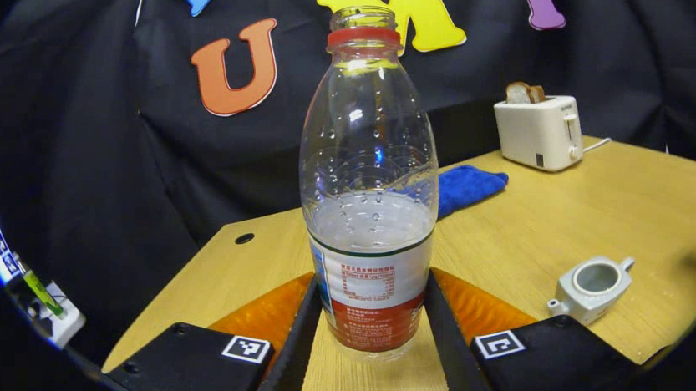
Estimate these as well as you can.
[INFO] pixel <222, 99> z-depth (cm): 62.0
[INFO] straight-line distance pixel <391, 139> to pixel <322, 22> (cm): 62.3
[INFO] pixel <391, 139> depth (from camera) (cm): 8.6
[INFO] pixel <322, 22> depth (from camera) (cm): 51.3
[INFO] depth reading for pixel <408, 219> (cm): 9.5
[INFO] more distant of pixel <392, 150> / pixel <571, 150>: pixel <571, 150>
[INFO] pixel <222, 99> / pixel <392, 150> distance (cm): 69.5
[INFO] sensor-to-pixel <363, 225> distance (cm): 9.3
